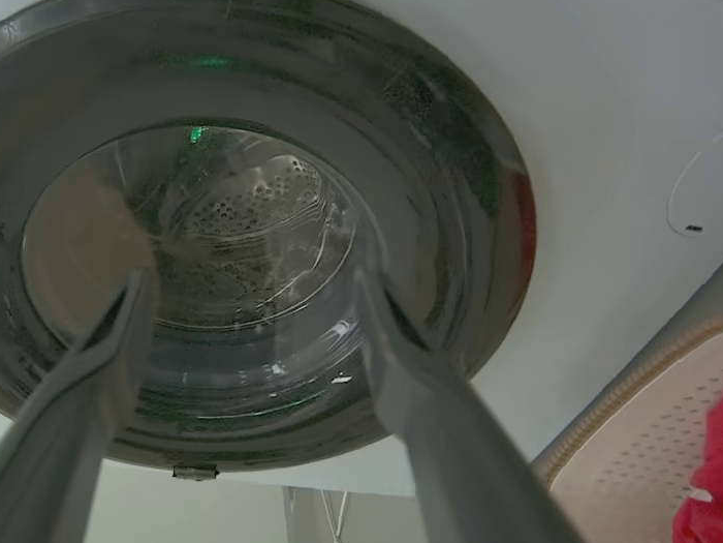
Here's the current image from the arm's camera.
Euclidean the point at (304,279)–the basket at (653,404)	31.1 cm
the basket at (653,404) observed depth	48.2 cm
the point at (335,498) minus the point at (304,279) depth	85.3 cm
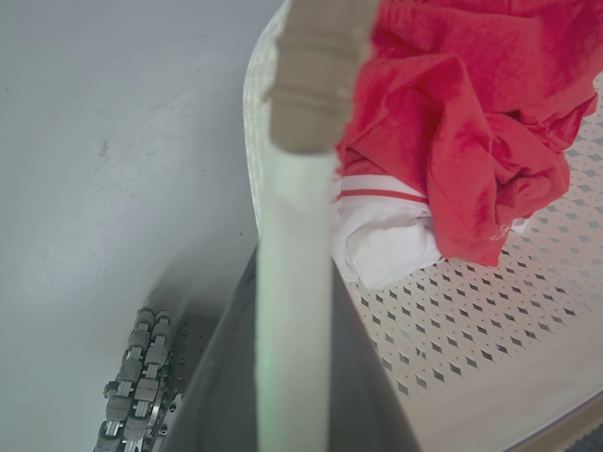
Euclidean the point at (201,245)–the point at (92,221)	14.8 cm
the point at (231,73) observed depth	38.4 cm
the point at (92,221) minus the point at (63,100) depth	5.7 cm
